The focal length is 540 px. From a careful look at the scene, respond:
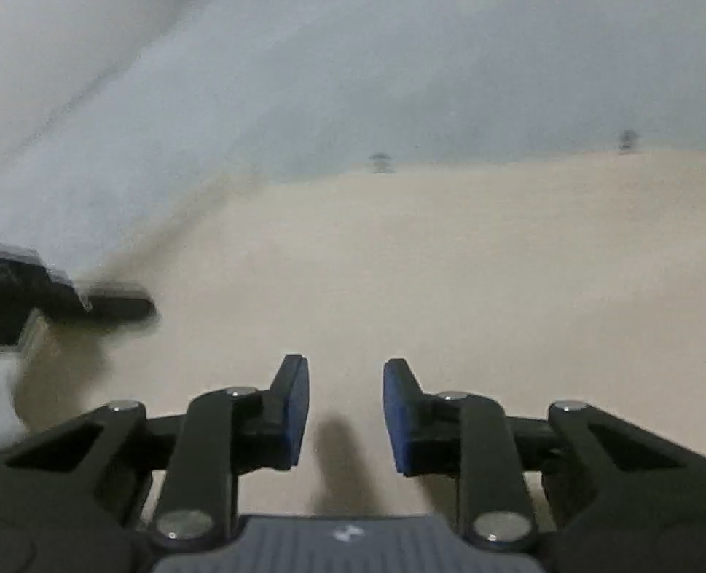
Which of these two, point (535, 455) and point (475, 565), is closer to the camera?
point (475, 565)

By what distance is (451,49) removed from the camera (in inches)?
16.82

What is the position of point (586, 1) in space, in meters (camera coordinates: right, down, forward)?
(0.202, -0.239, 0.388)

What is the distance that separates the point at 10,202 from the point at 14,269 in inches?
30.84

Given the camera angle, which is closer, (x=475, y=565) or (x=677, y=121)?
(x=475, y=565)

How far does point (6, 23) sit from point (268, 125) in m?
1.71

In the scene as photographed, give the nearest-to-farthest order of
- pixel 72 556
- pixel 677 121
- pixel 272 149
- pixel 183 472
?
pixel 72 556, pixel 183 472, pixel 677 121, pixel 272 149

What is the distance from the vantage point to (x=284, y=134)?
1.475ft

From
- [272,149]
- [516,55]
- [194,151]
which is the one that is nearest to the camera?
[516,55]

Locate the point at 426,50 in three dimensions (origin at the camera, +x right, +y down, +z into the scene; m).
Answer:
(0.067, -0.209, 0.449)

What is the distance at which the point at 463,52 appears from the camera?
41.1 cm

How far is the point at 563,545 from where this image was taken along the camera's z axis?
0.06 metres

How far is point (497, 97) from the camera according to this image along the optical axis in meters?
0.34

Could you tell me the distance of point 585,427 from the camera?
0.279 feet

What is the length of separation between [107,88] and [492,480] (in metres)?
1.32

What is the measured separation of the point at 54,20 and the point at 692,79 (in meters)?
2.10

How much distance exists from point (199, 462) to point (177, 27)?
150.6 centimetres

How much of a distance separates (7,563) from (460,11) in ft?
1.84

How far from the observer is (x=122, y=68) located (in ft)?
4.10

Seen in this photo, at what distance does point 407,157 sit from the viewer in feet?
1.09

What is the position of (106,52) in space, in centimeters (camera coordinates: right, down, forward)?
(-97.9, -91.0, 185.0)

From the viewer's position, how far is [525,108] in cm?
31.4

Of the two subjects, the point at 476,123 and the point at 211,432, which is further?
the point at 476,123
